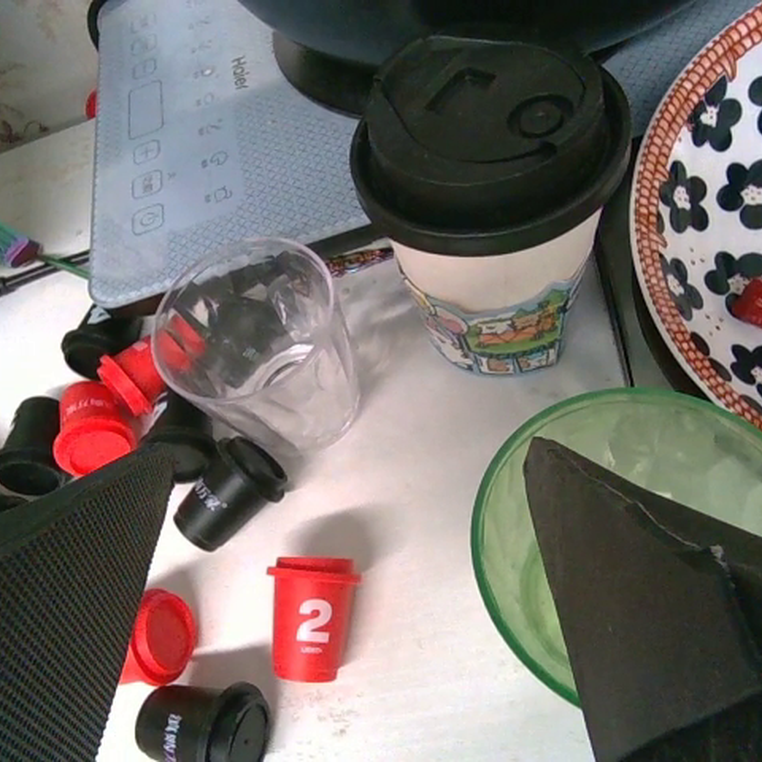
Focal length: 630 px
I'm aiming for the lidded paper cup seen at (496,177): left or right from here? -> Right.
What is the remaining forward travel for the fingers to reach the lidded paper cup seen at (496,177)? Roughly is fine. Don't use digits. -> Seven centimetres.
